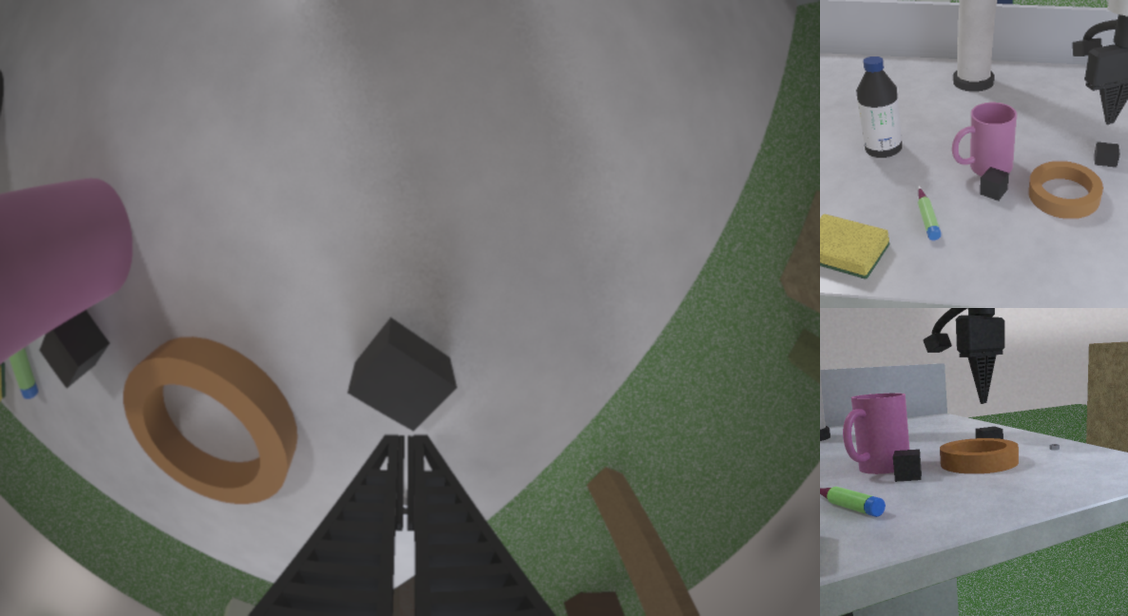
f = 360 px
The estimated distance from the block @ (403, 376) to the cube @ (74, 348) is 19 cm.
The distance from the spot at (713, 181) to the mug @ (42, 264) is 32 cm.
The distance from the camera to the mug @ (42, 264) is 9 cm.
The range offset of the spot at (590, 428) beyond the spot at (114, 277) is 94 cm.
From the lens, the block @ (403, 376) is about 14 cm away.
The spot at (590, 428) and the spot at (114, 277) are 129 cm apart.
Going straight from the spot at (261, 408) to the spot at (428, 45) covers 18 cm.
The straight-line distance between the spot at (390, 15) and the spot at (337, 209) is 9 cm.
